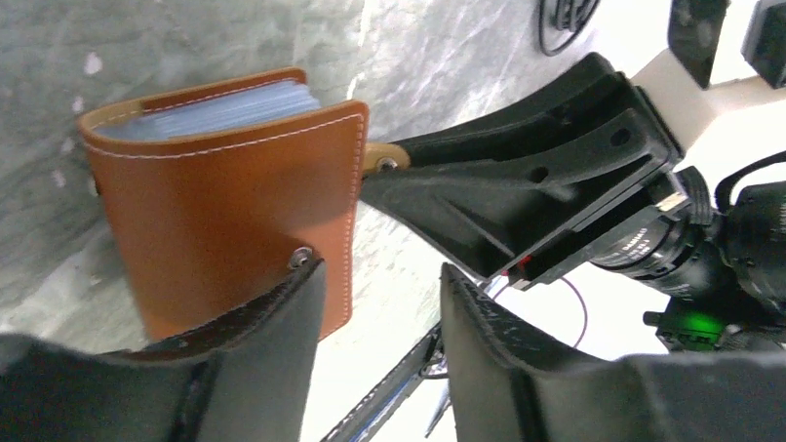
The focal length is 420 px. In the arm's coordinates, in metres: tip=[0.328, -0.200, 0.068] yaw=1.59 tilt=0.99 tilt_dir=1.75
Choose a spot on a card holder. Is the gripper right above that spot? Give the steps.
Card holder: at (225, 198)
Spot straight below the gripper: (341, 248)
Offset right in the image: about -0.031 m
Offset up in the image: about 0.041 m
Image right, in the arm's axes = (cos(yaw), sin(yaw)) = (cos(1.59), sin(1.59)) = (-0.019, 1.000)
Image up, in the arm's axes = (-sin(yaw), cos(yaw)) = (-1.000, -0.019)
Move = offset right * image right + offset up * image up = -0.031 * (-0.019, 1.000) + 0.041 * (-1.000, -0.019) = (-0.040, -0.032) m
Target = tip + move = (0.328, -0.200) + (-0.040, -0.032) = (0.288, -0.232) m
Length of the move = sqrt((-0.040)^2 + (-0.032)^2) = 0.051 m
Lined up (within 0.02 m)? 0.051 >= 0.02, so no
